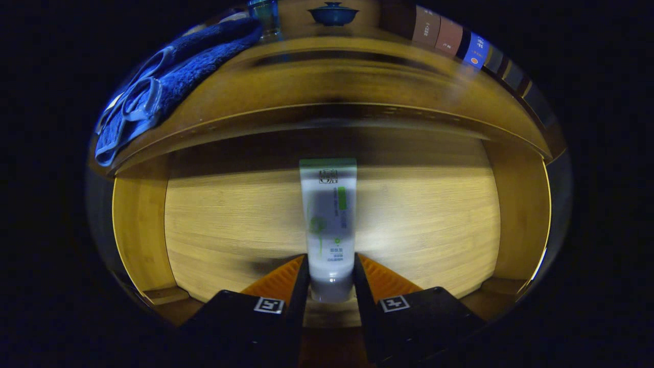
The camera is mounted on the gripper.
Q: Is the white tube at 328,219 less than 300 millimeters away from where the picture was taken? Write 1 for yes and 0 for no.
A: 1
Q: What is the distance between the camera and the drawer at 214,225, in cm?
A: 12.2 centimeters
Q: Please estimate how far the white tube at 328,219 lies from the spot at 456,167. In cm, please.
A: 13.1 centimeters
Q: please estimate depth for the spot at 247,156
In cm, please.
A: 12.6 centimeters
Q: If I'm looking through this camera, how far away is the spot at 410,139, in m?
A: 0.127 meters
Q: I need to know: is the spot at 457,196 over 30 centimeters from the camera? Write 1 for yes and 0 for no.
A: 0
